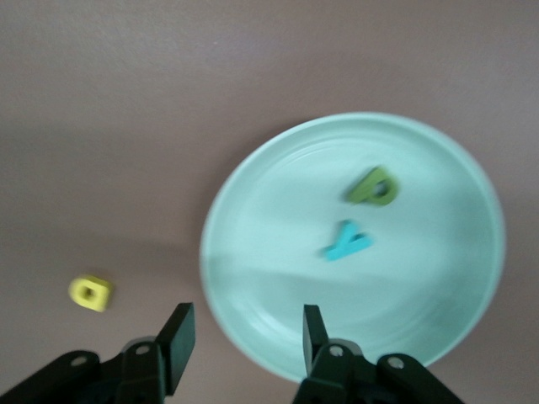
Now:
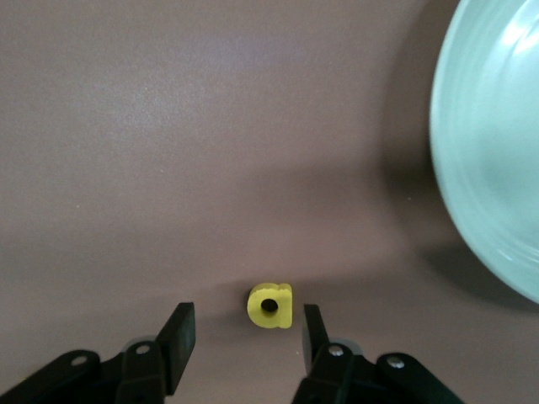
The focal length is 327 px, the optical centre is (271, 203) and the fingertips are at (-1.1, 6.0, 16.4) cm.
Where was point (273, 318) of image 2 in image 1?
[86, 300]
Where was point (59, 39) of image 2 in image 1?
out of view
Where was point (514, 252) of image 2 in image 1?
[258, 323]
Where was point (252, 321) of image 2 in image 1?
[70, 297]
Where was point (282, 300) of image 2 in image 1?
[96, 291]
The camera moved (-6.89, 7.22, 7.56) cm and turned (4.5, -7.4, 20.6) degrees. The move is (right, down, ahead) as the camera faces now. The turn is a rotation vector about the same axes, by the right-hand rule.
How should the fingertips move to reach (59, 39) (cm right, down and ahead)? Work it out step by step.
Same point in image 1: out of view, so can't triangulate
Depth ≈ 16.7 cm
Right of the camera ≈ -11.0 cm
Down from the camera ≈ -8.5 cm
Offset = (right, down, depth) − fingertips = (-11.0, -8.5, 16.7) − (-1.1, 6.0, 16.4) = (-9.9, -14.5, 0.3) cm
Between the fingers? no
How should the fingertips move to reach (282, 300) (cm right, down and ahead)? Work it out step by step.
Same point in image 1: (96, 291)
Lens distortion: small
Without the rotation = (96, 291) rotated by (-4.5, 7.4, -20.6) degrees = (187, 361)
Parallax in x = 187 − 282 = -95 px
Pixels from centre = 187 − 271 = -84 px
Depth = (focal length × move right − pixels from centre × move ahead) / parallax = (327 × (-6.89) − (-84) × 7.56) / (-95) = (-2253.03 − (-635.04)) / (-95) = -1617.99 / (-95) = 17.0 cm
Right of the camera = (x − centre x) × depth / focal length = (282 − 271) × 17.0 / 327 = 0.6 cm
Down from the camera = (y − centre y) × depth / focal length = (300 − 203) × 17.0 / 327 = 5.0 cm
Offset = (right, down, depth) − fingertips = (0.6, 5.0, 17.0) − (-1.1, 6.0, 16.4) = (1.7, -1.0, 0.6) cm
Between the fingers? maybe
